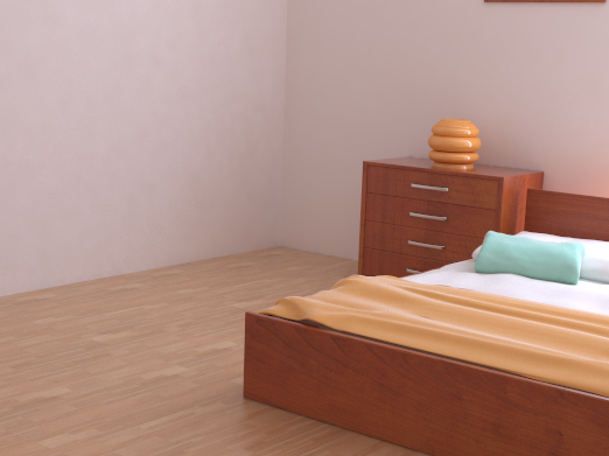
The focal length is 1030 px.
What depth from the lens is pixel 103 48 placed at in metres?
5.04

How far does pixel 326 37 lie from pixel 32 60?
1.80 m

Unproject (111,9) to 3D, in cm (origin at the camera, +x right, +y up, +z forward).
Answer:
(-93, 105, 504)

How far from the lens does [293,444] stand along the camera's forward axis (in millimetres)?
3066

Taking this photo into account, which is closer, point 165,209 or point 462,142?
point 462,142

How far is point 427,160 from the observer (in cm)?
546

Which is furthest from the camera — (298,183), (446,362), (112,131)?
(298,183)

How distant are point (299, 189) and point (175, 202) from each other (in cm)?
88

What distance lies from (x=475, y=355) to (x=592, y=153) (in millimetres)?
2280

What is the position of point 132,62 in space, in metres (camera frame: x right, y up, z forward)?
(-0.85, 0.82, 5.18)

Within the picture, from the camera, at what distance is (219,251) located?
230 inches

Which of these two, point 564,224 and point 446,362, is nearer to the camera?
point 446,362

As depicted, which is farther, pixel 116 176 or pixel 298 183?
pixel 298 183

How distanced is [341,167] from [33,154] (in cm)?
182

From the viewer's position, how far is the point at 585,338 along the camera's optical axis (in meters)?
3.07

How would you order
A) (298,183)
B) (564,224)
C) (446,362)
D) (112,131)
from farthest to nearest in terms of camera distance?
(298,183) > (112,131) > (564,224) > (446,362)

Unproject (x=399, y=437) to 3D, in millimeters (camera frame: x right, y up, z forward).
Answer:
(285, -629, 3075)

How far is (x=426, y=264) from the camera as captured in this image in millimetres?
5117

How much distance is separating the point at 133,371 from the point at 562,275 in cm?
167

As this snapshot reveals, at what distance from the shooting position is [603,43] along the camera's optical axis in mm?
4843

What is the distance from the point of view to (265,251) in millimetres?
6072

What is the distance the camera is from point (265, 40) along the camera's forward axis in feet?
19.4

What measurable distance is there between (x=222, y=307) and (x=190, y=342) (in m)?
0.60
